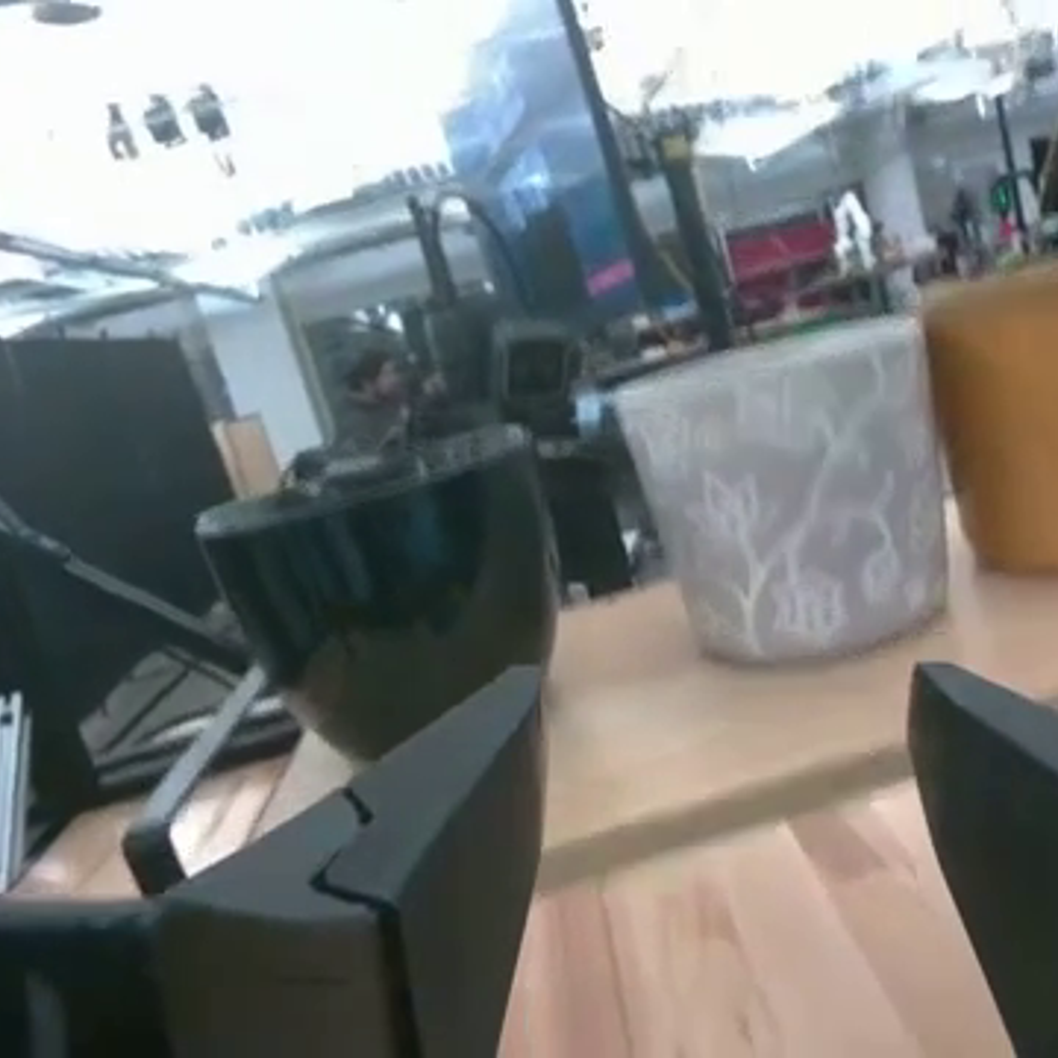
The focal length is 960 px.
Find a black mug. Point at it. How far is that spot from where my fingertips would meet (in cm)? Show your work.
Where the fingertips would meet: pixel (730, 695), depth ≈ 10.9 cm
Black mug: pixel (383, 568), depth ≈ 27.1 cm
Forward = object depth − fingertip depth = 27.1 − 10.9 = 16.2 cm
Right of the fingertips ≈ -8.3 cm
Down from the fingertips ≈ -0.8 cm
Distance = √(forward² + right² + down²) = √(16.2² + (-8.3)² + (-0.8)²) = 18.2 cm
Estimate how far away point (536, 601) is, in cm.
30.8
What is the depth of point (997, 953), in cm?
8.6
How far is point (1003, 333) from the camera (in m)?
0.292
